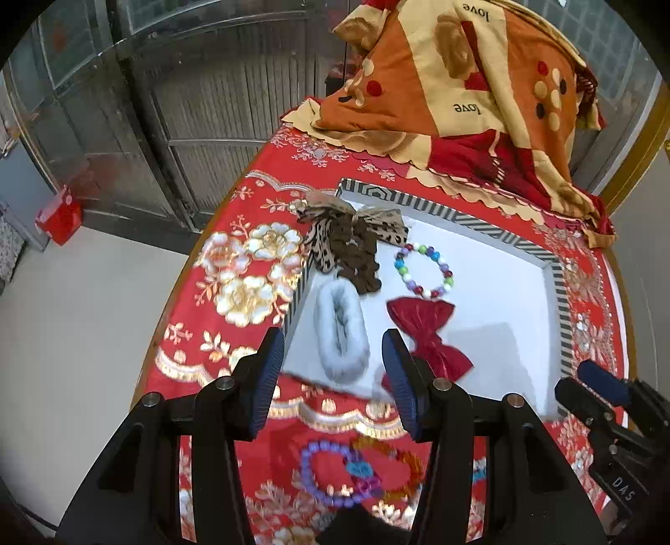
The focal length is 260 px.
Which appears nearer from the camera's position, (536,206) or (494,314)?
(494,314)

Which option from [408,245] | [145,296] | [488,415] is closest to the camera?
[488,415]

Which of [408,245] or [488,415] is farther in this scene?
[408,245]

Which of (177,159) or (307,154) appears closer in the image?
(307,154)

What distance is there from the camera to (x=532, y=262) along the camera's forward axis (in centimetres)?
29.4

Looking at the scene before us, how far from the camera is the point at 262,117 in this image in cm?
66.5

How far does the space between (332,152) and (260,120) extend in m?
0.462

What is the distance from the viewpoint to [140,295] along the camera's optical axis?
3.584 ft

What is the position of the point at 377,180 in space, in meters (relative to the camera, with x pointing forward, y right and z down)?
(0.354, 0.066, -0.136)

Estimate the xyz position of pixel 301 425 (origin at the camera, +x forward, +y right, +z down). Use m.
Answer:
(0.200, -0.027, 0.134)

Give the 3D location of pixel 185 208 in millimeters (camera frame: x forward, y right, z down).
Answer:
(1147, -751, -339)

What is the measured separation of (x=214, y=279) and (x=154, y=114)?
35.32 inches

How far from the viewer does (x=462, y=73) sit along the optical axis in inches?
12.42

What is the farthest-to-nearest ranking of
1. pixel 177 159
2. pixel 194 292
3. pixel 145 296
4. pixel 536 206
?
1. pixel 145 296
2. pixel 177 159
3. pixel 536 206
4. pixel 194 292

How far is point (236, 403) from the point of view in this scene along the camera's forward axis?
0.071 meters

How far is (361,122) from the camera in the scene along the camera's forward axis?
1.274 ft

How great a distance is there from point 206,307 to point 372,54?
48.5cm

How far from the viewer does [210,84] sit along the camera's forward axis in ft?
1.847

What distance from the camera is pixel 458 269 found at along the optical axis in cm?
28.3

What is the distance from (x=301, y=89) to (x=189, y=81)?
384 mm

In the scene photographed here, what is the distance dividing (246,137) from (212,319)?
72.7 cm

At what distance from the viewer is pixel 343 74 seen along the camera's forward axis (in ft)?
1.675

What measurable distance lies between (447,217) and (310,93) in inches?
21.24
